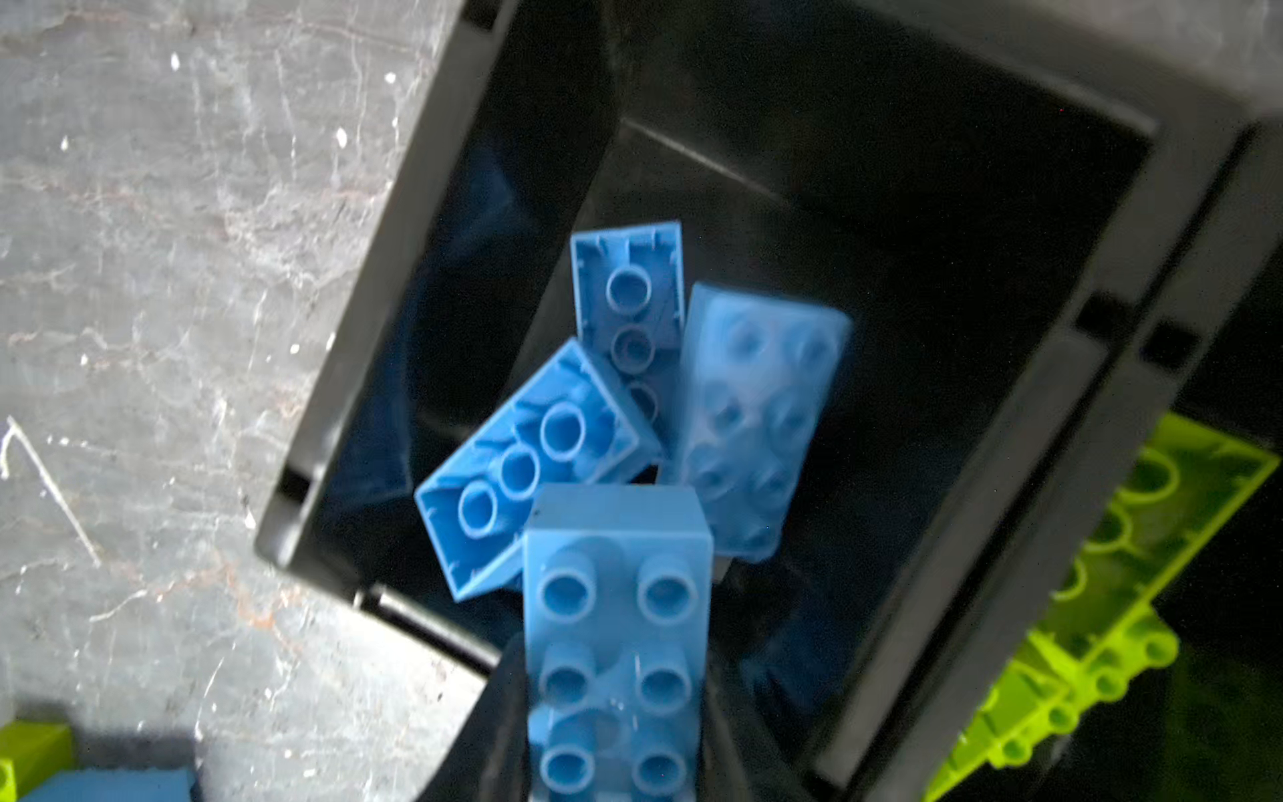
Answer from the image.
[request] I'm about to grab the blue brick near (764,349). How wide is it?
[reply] 34mm
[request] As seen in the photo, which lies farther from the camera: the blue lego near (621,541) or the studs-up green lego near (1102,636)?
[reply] the studs-up green lego
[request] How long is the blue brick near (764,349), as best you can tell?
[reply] 64mm
